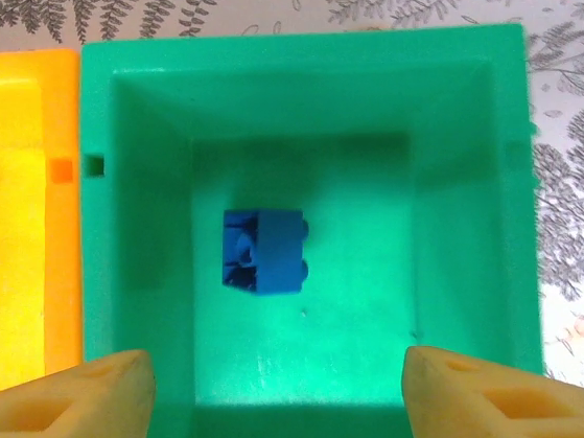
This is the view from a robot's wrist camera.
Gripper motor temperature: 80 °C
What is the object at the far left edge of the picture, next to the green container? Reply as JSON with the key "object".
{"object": "orange-yellow plastic bin"}
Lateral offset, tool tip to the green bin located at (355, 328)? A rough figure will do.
right 4 centimeters
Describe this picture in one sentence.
A blue toy brick lies on its side in a green plastic bin, with an orange-yellow bin to the left, a leaf-patterned surface underneath, and two orange-yellow gripper fingers at the bottom edge.
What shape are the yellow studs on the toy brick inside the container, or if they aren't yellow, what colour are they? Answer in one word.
Blue
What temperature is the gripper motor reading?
The gripper motor is reading 80 °C.
